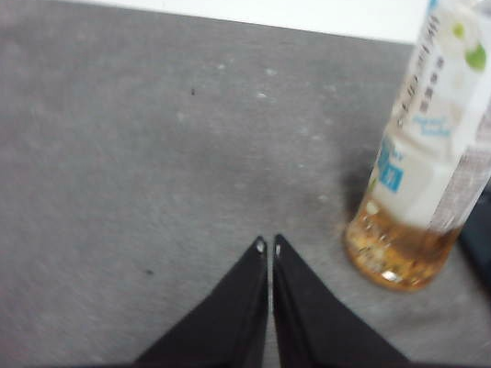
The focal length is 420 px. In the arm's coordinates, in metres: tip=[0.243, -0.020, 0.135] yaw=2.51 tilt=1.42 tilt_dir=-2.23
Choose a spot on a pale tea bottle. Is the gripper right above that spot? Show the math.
Pale tea bottle: at (448, 139)
Going straight down, the gripper lands: below the picture
Gap right in the picture: about 0.089 m
Gap up in the picture: about 0.092 m
Picture right, in the arm's axes = (cos(yaw), sin(yaw)) = (cos(2.51), sin(2.51)) = (-0.807, 0.590)
Picture up, in the arm's axes = (-sin(yaw), cos(yaw)) = (-0.590, -0.807)
Move = gap right * picture right + gap up * picture up = 0.089 * (-0.807, 0.590) + 0.092 * (-0.590, -0.807) = (-0.126, -0.022) m
New position = tip + move = (0.243, -0.020) + (-0.126, -0.022) = (0.117, -0.042) m
Distance to move = sqrt((-0.126)^2 + (-0.022)^2) = 0.128 m
Lined up (within 0.02 m)? 0.128 >= 0.02, so no
